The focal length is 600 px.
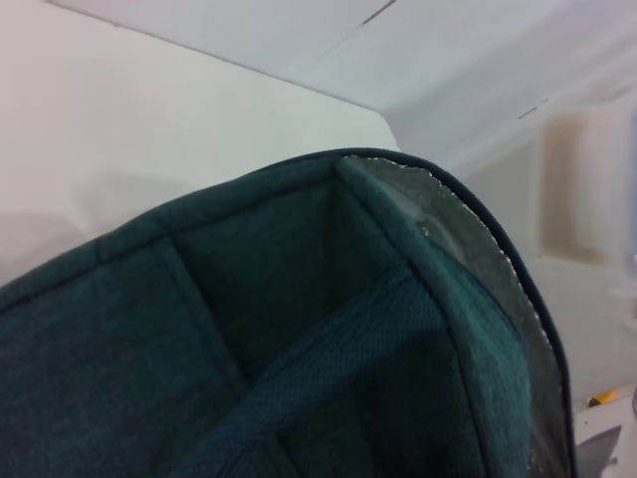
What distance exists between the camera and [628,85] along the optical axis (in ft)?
4.205

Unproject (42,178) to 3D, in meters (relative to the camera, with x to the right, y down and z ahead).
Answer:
(-0.145, -0.034, 0.329)

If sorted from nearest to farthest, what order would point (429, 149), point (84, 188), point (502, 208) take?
point (84, 188)
point (429, 149)
point (502, 208)

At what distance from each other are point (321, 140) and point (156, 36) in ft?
0.730

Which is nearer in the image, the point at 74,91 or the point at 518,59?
the point at 74,91

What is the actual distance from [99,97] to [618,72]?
1.087 m

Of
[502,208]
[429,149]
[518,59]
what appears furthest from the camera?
[502,208]

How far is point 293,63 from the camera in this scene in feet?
2.072

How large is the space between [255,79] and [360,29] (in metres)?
0.121

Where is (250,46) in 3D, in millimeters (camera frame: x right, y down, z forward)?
(-57, -182, 568)

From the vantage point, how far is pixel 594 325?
1410 millimetres

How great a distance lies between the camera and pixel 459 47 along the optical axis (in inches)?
30.02

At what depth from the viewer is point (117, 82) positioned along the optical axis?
16.54 inches

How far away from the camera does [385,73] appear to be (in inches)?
29.48

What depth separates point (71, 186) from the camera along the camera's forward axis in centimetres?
34.2

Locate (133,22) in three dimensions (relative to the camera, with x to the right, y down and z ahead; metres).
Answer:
(-0.137, -0.168, 0.470)

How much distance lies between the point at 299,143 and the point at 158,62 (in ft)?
0.587

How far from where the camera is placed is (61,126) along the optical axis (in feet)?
1.174

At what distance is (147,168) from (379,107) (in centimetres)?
51.2

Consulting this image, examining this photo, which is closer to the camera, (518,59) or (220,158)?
(220,158)

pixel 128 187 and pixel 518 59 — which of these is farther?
pixel 518 59

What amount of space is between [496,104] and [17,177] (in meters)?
0.894

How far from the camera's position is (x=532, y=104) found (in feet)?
3.732
